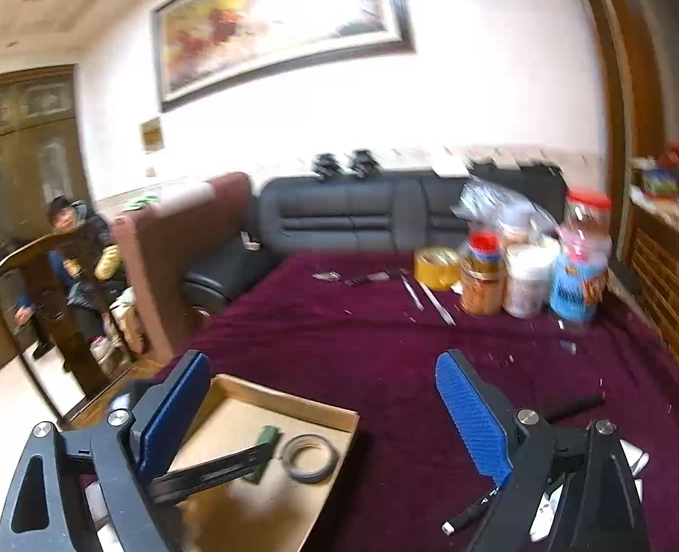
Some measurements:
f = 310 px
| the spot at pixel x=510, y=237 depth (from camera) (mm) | 534 |
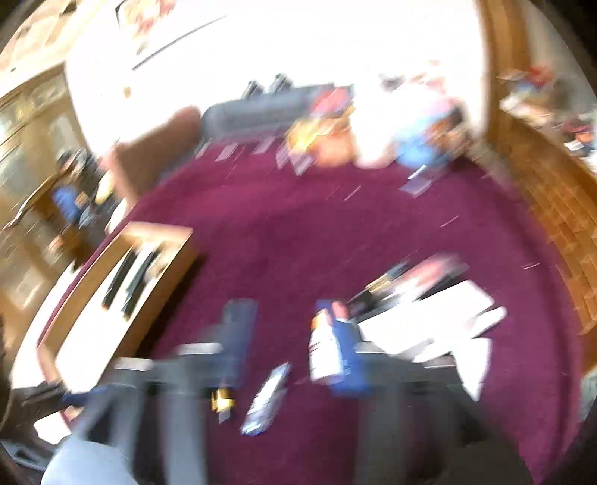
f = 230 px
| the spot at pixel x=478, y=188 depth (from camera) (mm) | 274 |
